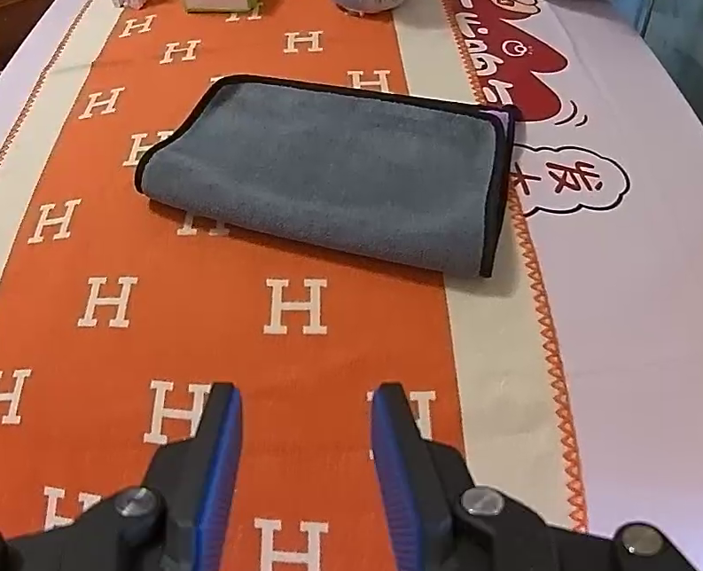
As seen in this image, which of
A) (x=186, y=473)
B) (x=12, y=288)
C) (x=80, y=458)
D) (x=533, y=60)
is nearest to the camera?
(x=186, y=473)

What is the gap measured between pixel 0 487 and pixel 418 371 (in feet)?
1.011

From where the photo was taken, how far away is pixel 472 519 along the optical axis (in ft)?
0.261

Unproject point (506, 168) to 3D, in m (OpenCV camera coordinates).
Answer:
(0.132, -0.096, 0.437)

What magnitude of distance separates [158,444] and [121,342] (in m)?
0.087

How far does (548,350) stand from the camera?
36.1cm

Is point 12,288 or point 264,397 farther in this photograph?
point 12,288

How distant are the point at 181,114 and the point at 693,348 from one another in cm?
51.5

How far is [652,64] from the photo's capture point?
1.829 feet

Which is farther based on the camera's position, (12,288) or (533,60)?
(533,60)

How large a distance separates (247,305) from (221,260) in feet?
0.160

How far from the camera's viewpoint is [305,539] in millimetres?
298

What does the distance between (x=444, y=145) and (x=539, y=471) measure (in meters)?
0.279

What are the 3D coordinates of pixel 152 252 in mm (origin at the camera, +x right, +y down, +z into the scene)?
(-160, -26, 419)

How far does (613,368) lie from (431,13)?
1.564ft

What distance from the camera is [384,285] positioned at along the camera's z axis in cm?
39.5

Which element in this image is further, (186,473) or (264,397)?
(264,397)

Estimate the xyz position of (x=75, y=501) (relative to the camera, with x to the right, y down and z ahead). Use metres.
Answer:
(-0.179, 0.147, 0.307)

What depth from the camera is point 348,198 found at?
423 mm

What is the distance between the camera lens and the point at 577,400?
340 millimetres

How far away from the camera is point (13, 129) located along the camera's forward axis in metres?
0.528

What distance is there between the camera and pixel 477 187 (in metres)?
0.418

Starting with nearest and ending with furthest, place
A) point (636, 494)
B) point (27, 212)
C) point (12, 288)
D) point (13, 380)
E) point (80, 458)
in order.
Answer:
point (636, 494) → point (80, 458) → point (13, 380) → point (12, 288) → point (27, 212)
